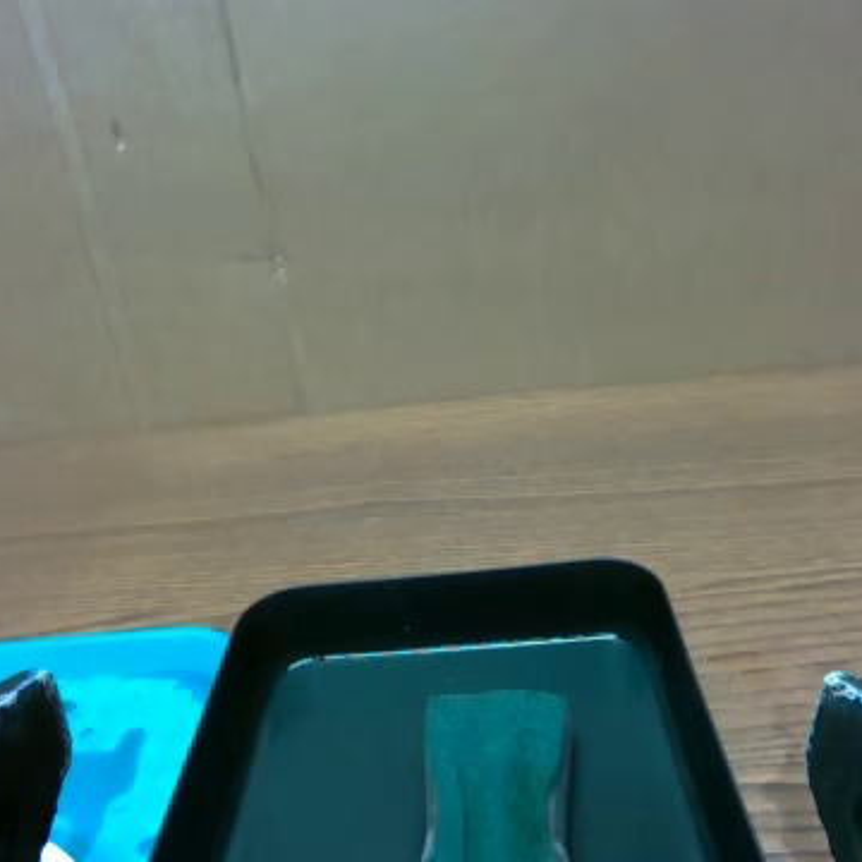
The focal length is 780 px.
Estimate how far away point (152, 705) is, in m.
0.359
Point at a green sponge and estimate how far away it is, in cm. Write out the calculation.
Pixel: (496, 731)
Edge pixels: (427, 775), (568, 775)
Apparent size = 568 - 427 = 141 px
True size ~ 5.0 cm
Depth = focal length * true size / apparent size = 780 * 5.0 / 141 = 27.7 cm
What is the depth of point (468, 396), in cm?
64.4
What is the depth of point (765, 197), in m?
0.564
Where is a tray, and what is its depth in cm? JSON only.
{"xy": [305, 769], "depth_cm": 31.0}
